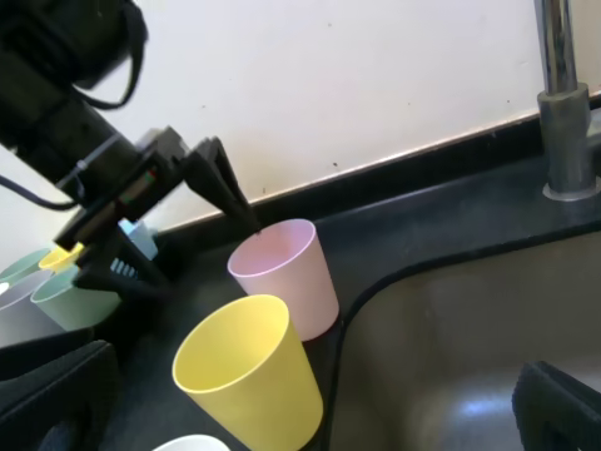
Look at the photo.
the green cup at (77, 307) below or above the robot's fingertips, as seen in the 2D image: above
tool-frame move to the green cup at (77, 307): 25.5 cm left, 19.7 cm down, 26.2 cm forward
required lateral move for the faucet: right
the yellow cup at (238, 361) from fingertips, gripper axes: 5.5 cm left, 13.0 cm down, 12.8 cm forward
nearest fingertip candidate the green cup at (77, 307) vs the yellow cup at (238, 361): yellow cup
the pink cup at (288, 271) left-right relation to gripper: left
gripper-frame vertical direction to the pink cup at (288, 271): down
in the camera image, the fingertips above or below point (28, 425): above
